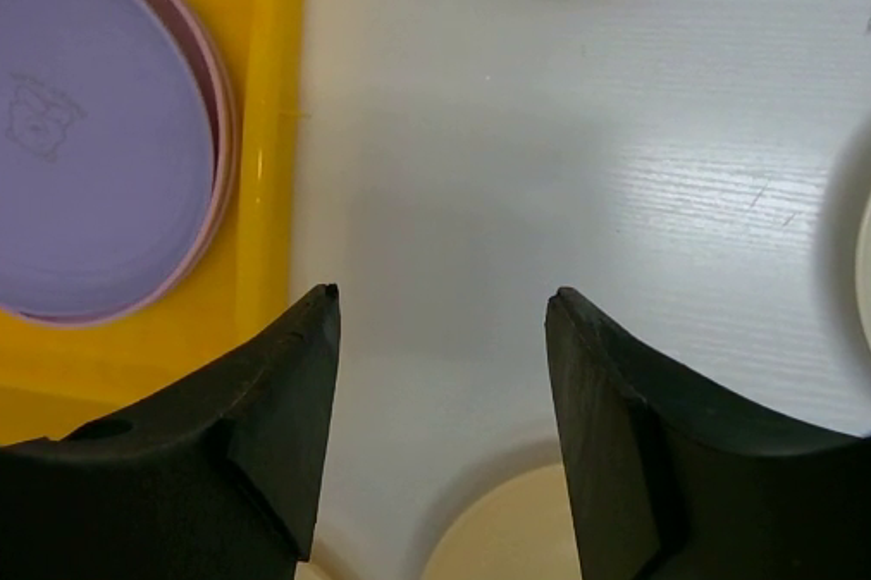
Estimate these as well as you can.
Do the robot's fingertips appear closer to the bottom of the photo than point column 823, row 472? no
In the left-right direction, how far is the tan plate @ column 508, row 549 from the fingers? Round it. right by 3 cm
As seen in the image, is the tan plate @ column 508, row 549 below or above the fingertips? below
